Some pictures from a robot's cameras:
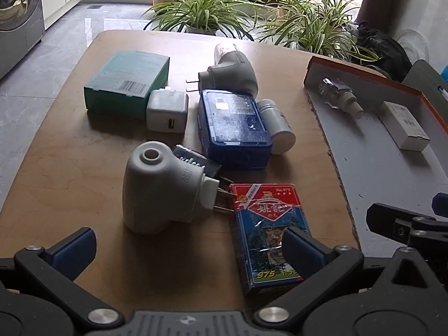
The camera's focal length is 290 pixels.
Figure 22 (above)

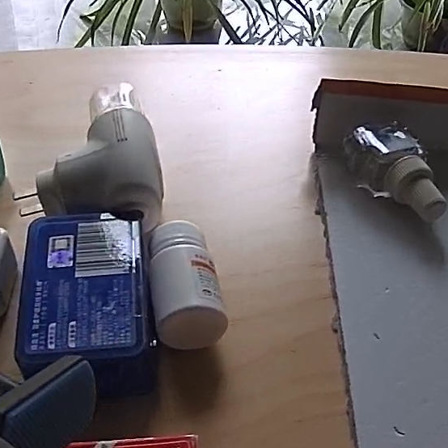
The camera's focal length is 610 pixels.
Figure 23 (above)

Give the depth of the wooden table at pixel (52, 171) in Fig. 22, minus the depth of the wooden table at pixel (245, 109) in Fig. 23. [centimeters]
-17.1 cm
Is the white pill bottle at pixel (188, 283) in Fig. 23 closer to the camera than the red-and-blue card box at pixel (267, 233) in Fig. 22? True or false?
false
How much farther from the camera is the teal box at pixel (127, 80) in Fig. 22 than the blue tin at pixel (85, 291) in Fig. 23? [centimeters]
4.5 cm
